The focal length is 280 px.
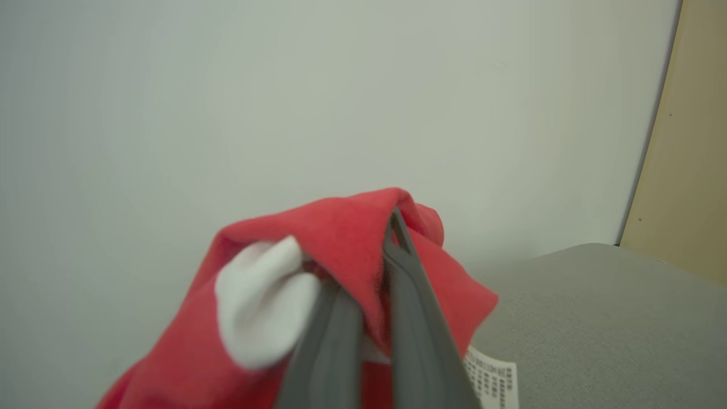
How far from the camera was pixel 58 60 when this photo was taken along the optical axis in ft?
0.972
